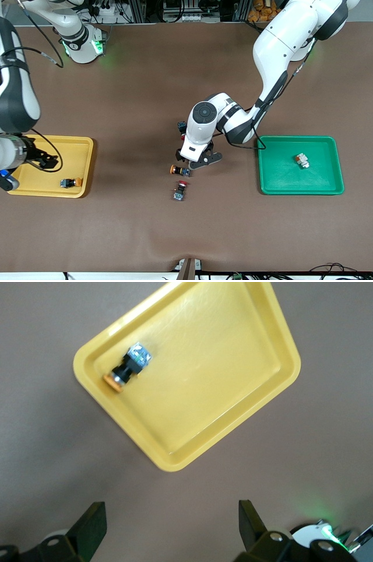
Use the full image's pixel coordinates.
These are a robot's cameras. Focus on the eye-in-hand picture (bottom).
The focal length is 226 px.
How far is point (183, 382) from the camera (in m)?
0.401
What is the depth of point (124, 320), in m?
0.323
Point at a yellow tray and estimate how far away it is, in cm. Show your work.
Location: (192, 369)
Endpoints: (115, 420), (276, 297)
Apparent span = √((276 - 115)² + (420 - 297)²) = 203 px
True span ≈ 33.4 cm
Distance = focal length · true span / apparent span = 226 · 33.4 / 203 = 37.2 cm
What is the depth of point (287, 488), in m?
0.558
